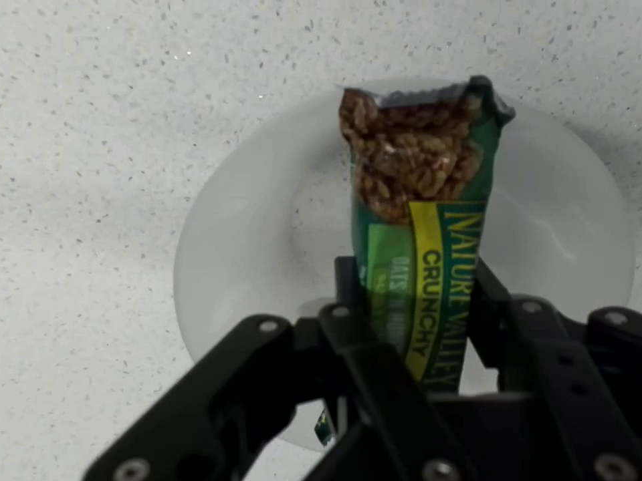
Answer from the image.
The estimated depth of point (60, 23) from the camera is 240 mm.
Of the bowl @ (241, 267) and point (304, 226), the camera is farther from point (304, 226).
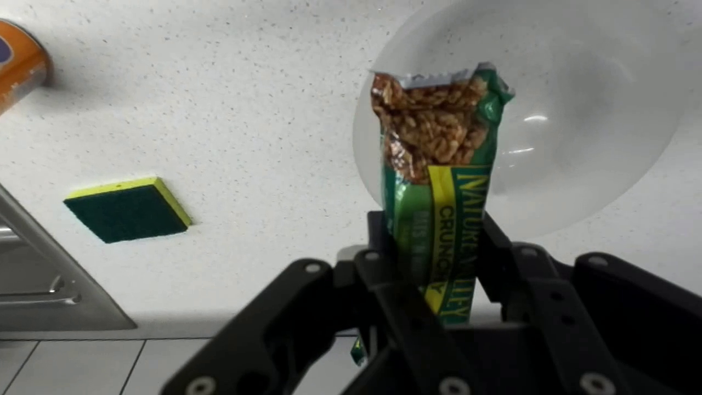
The estimated depth of the bowl @ (597, 181) from the camera is 320 mm.
Of point (389, 52) and point (25, 329), the camera is farther from point (25, 329).
